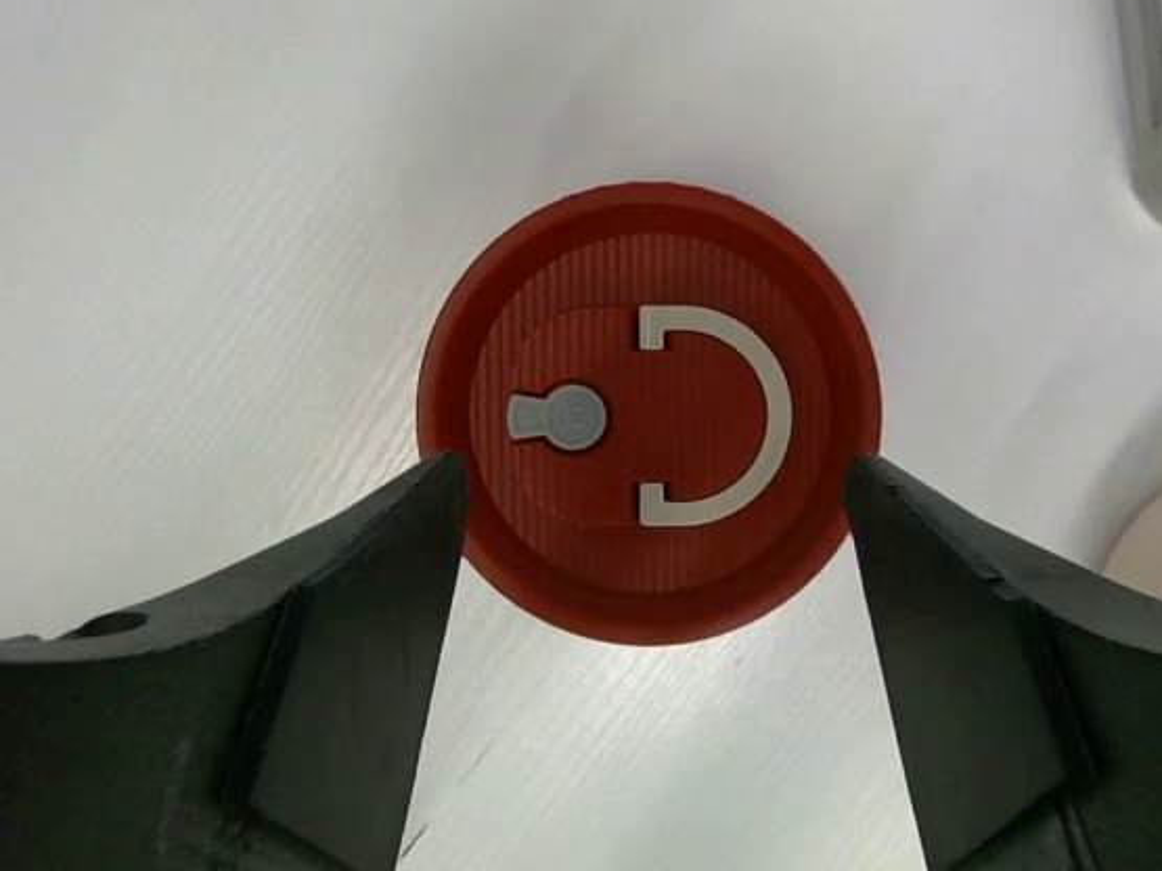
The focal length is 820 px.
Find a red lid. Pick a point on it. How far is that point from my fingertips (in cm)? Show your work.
Where the fingertips would meet: at (662, 482), depth ≈ 14.9 cm
Red lid: at (650, 411), depth ≈ 21.1 cm
Ahead = object depth - fingertip depth = 21.1 - 14.9 = 6.2 cm
Right of the fingertips ≈ -0.4 cm
Down from the fingertips ≈ -1.0 cm
Total distance = √(ahead² + right² + down²) = √(6.2² + (-0.4)² + (-1.0)²) = 6.3 cm
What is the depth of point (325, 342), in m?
0.258
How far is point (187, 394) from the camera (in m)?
0.257
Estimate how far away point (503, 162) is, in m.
0.256
